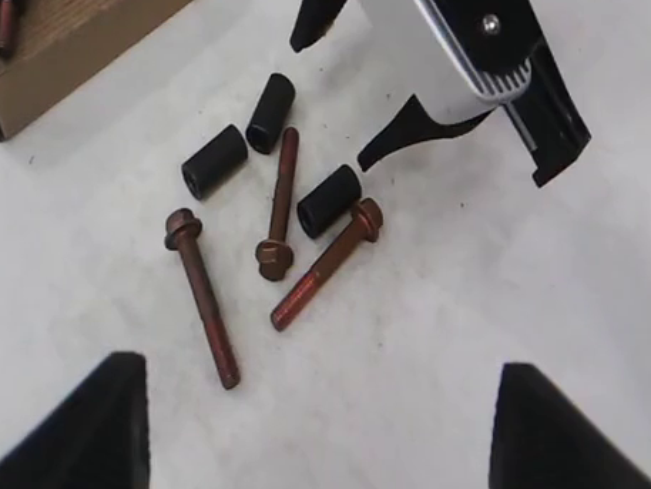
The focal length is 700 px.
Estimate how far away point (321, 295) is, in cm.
30.0
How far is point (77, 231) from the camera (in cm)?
30.7
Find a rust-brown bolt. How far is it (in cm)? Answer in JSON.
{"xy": [365, 227], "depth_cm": 31.2}
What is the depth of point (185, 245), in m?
0.300
